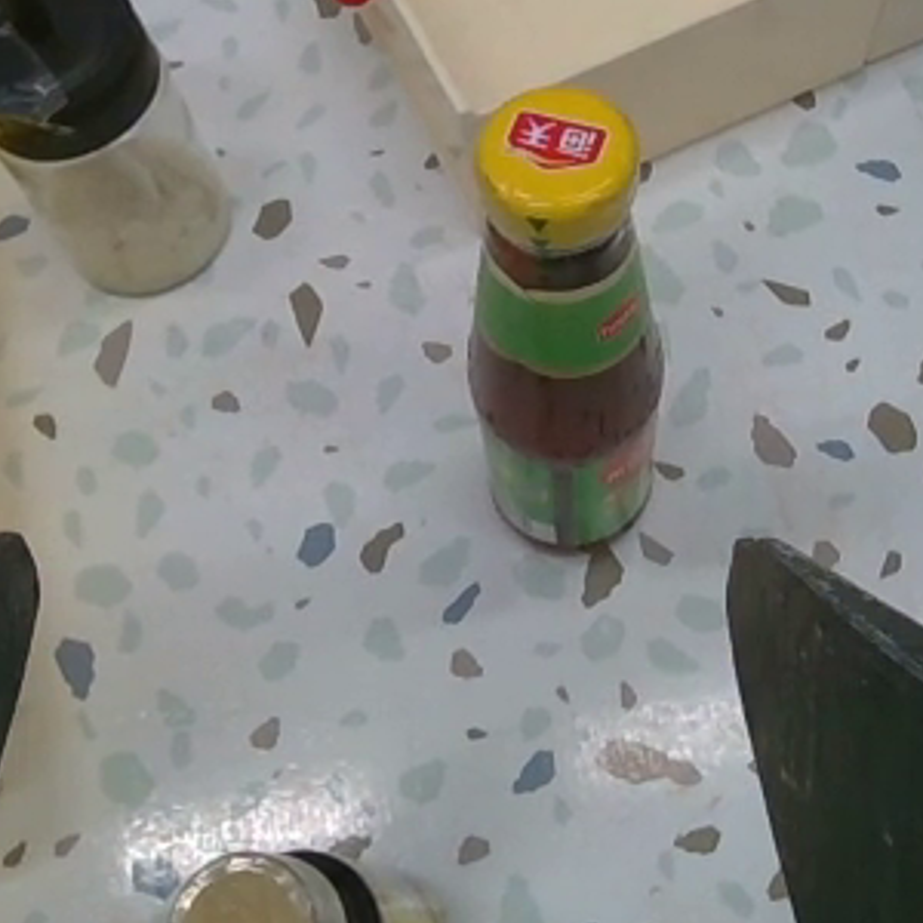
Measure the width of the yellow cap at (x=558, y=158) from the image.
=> ~0.03 metres
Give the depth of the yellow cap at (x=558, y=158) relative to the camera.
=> ~0.24 metres
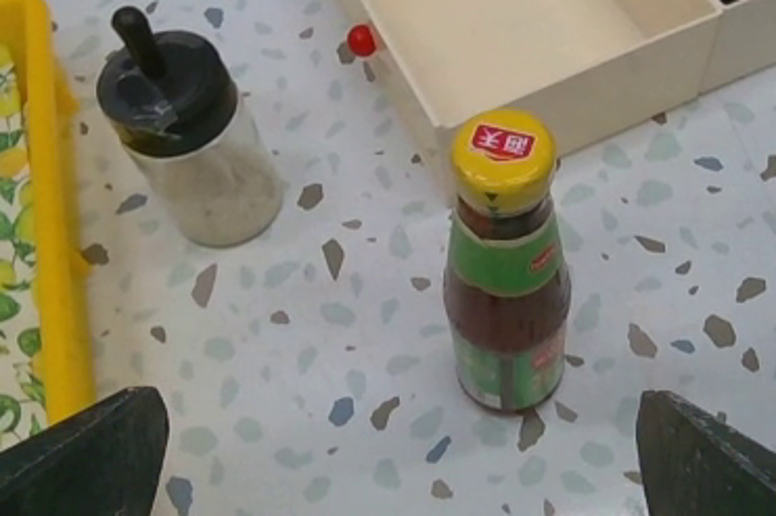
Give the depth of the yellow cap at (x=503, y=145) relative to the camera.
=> ~0.25 metres
